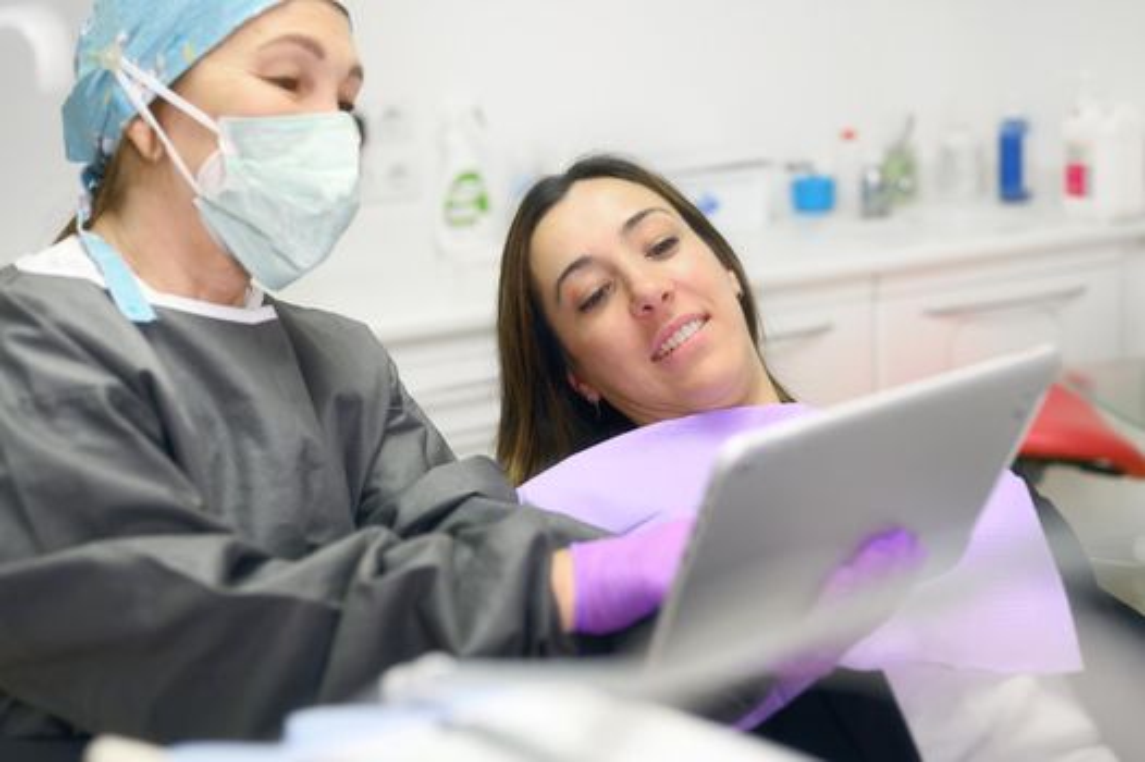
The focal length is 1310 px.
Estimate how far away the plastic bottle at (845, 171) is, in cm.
319.9
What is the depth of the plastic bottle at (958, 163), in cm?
324.2
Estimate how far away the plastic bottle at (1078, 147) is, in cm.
299.2
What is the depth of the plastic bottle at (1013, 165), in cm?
318.2
